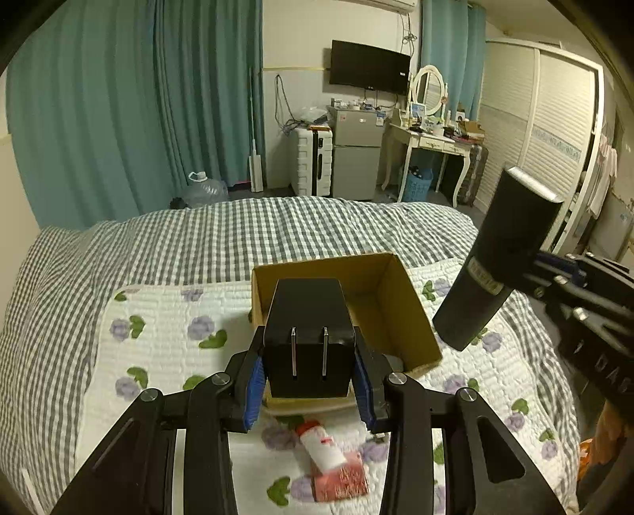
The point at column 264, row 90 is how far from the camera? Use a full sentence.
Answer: The distance from the camera to the point at column 264, row 90 is 162.0 cm.
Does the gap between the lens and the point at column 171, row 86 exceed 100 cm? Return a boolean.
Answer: True
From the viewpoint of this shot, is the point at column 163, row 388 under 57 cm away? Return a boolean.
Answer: True
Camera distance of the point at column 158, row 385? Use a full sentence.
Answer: The camera's distance to the point at column 158, row 385 comes out to 29.6 cm.
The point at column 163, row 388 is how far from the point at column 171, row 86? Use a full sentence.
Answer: The point at column 163, row 388 lies at a distance from the point at column 171, row 86 of about 228.0 cm.
